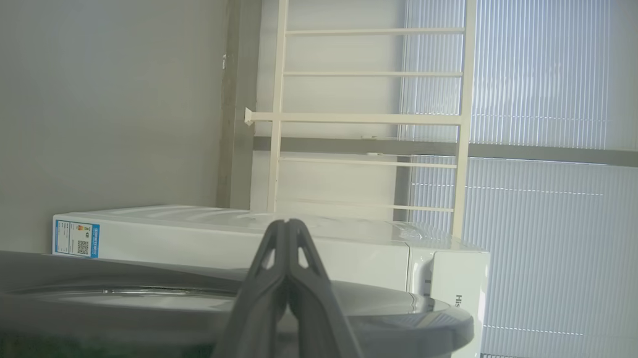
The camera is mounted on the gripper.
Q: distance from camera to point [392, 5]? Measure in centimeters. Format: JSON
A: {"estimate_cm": 105.0}
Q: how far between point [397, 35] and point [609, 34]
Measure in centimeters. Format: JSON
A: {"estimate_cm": 71.8}
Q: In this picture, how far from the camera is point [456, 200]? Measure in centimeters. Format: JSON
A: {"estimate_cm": 100.0}
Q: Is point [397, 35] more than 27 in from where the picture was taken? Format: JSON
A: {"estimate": true}
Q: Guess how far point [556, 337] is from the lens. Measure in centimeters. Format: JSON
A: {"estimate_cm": 111.4}
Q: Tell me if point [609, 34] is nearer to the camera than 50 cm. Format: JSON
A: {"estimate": false}
